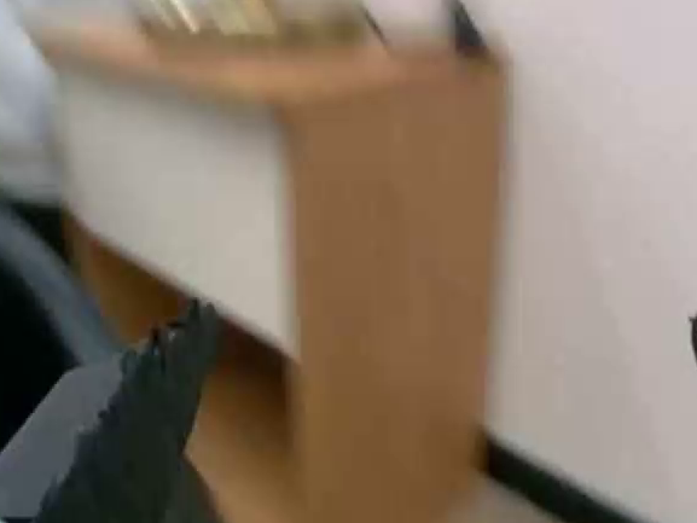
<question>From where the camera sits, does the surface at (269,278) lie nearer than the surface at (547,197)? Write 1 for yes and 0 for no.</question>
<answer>1</answer>
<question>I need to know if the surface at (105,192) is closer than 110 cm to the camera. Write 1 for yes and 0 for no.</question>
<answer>1</answer>
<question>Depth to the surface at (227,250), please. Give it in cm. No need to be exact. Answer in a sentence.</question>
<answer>I'd say 54 cm.</answer>
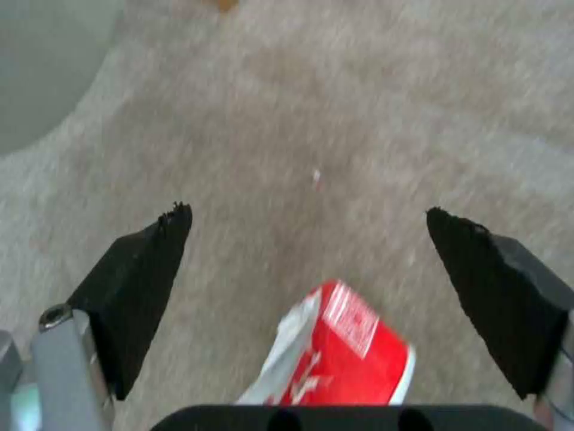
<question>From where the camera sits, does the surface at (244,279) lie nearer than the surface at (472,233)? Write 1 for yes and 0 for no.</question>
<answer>0</answer>
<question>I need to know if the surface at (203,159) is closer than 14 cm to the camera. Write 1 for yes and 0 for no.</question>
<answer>0</answer>
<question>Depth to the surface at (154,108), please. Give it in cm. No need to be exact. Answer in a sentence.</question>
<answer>I'd say 38 cm.</answer>
